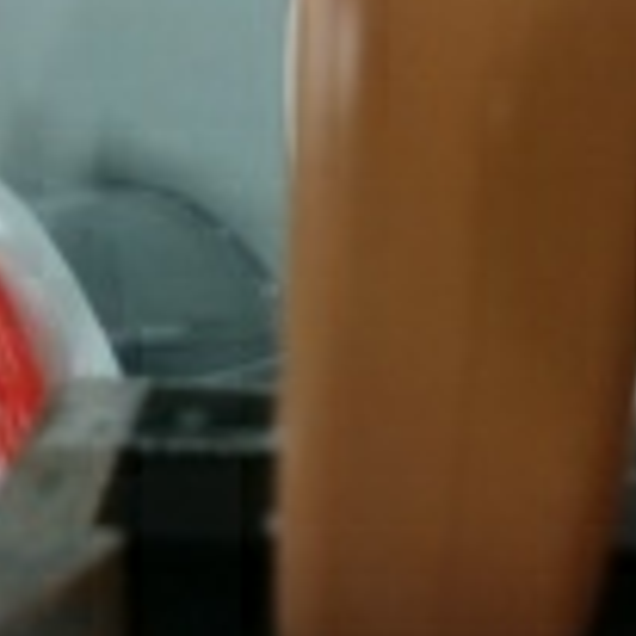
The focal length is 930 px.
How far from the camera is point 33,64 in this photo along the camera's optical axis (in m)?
0.380

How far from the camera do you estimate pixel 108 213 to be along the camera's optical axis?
33.3 centimetres

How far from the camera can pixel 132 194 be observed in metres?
0.340

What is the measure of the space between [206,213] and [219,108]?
3.7 cm

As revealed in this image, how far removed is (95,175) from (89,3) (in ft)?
0.206

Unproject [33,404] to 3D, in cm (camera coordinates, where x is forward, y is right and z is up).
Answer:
(22.3, -6.7, -2.0)

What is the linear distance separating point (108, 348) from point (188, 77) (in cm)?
13.0

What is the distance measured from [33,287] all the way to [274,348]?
86 mm

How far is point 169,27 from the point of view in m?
0.328

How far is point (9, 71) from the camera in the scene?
15.43 inches

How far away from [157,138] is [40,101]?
69mm

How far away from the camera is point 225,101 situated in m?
0.318

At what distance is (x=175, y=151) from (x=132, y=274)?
55mm

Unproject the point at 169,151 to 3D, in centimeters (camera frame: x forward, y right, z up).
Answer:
(34.0, -5.3, 6.0)

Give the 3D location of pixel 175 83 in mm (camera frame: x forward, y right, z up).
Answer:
(331, -50, 82)

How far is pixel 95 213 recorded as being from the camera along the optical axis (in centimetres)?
33.3

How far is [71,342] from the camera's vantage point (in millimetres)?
231

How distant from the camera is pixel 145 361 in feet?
0.912
